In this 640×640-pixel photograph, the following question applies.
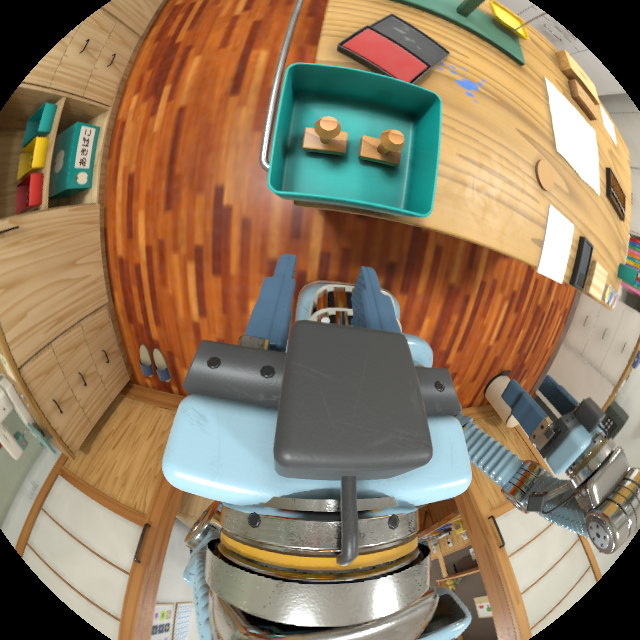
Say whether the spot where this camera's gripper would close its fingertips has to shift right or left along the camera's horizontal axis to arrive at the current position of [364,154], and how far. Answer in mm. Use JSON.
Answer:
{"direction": "right", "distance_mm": 45}

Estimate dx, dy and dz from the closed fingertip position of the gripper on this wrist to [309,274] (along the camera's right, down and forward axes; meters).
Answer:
(-0.051, -0.174, 0.857)

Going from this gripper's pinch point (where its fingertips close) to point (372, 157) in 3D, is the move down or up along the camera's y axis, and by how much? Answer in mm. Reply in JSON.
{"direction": "up", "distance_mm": 151}

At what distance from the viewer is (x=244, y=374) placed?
0.218ft

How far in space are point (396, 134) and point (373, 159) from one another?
0.055 m

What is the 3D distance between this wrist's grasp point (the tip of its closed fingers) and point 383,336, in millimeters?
105

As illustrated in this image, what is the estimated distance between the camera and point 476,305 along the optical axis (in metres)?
1.109

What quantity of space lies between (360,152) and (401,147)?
53mm

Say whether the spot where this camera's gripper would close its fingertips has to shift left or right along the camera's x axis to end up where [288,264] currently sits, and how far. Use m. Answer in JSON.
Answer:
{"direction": "left", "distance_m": 0.023}

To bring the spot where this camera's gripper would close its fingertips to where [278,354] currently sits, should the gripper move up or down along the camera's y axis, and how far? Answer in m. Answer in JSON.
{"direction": "down", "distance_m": 0.041}

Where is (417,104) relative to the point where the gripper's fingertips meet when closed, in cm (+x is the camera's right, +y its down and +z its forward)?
(10.8, -21.9, 0.9)

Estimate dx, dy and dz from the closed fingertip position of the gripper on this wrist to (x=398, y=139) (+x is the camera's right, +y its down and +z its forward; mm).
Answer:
(70, -139, 4)

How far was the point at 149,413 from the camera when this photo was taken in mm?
1093

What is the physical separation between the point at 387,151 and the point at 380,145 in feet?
0.034

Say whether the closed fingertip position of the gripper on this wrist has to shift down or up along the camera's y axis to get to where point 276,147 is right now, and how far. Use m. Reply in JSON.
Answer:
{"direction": "up", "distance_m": 0.131}

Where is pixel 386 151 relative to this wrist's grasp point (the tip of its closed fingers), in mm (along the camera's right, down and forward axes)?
(67, -150, 36)

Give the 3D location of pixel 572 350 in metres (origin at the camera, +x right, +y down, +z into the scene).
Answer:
(2.152, 0.260, 1.089)

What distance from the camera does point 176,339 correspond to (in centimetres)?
112.7

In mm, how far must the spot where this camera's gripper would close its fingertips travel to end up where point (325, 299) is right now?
680

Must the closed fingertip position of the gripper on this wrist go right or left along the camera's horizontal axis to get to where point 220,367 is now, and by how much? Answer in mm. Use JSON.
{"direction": "left", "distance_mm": 35}
